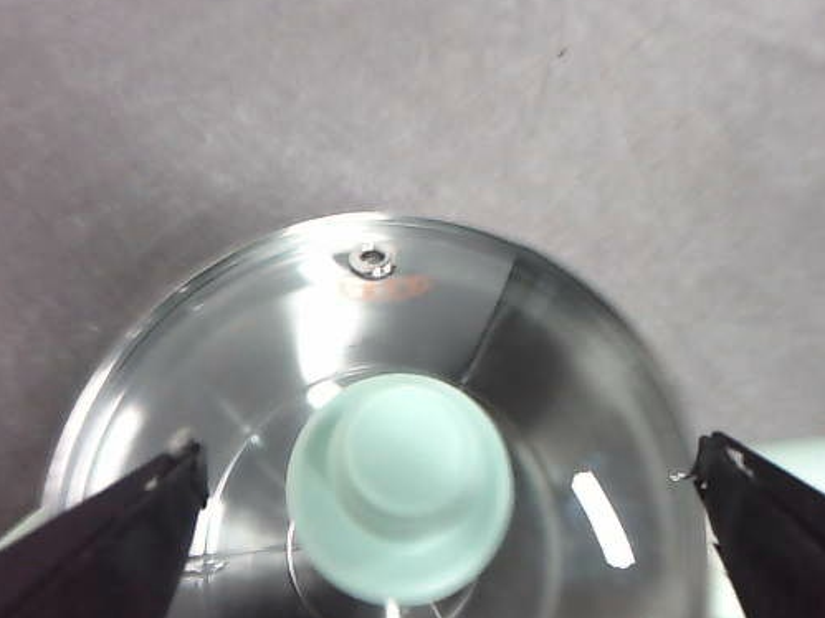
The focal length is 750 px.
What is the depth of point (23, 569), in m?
0.084
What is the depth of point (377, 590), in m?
0.156
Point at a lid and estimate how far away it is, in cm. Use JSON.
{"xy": [348, 324], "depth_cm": 23.0}
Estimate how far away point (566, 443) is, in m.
0.231
